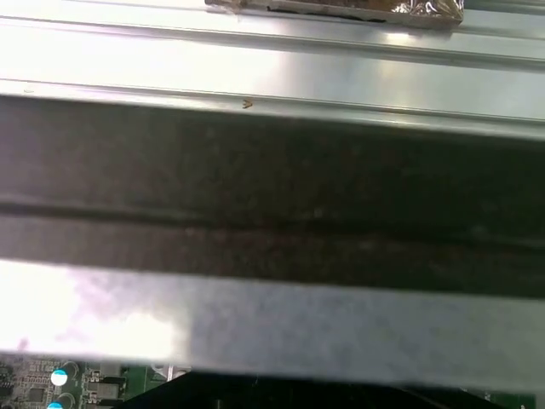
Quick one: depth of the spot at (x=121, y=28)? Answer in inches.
8.2 in from the camera.
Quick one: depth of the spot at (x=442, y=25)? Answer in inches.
8.2 in from the camera.
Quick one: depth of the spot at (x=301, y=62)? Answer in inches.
8.2 in from the camera.
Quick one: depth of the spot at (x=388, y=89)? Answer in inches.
8.2 in from the camera.
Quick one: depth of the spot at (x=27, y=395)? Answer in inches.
6.4 in from the camera.
